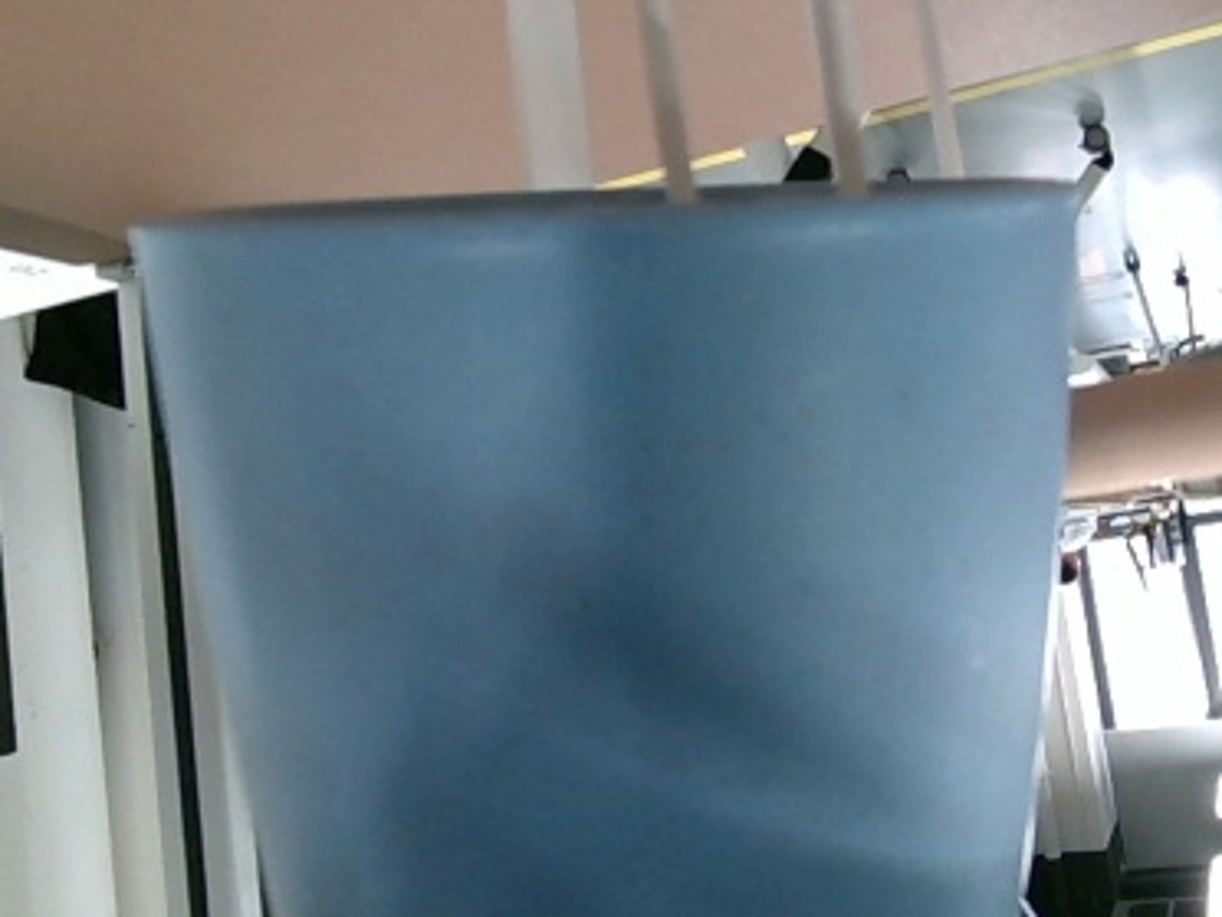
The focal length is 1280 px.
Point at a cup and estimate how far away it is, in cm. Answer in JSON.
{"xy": [622, 520], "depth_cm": 8.4}
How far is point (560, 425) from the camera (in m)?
0.081
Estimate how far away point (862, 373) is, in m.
0.085
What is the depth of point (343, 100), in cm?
41.2
